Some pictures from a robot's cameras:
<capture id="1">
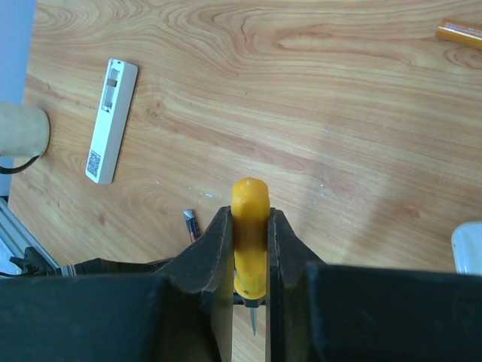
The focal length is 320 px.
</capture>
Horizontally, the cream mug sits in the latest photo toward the left.
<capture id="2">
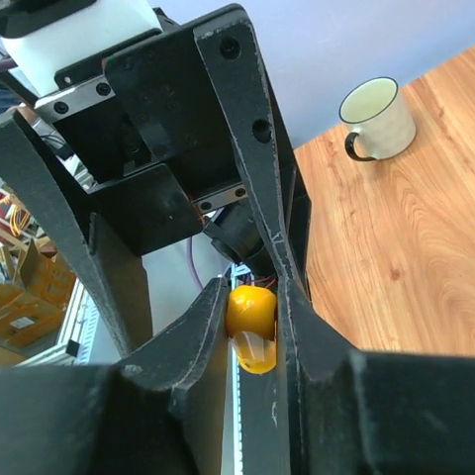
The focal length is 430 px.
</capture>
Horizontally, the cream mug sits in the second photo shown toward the right.
